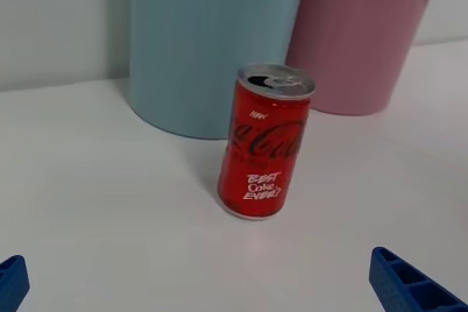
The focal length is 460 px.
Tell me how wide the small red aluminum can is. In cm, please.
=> 4.8 centimeters
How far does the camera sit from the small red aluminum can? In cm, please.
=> 28.6 centimeters
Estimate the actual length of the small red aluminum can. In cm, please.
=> 11.1 centimeters
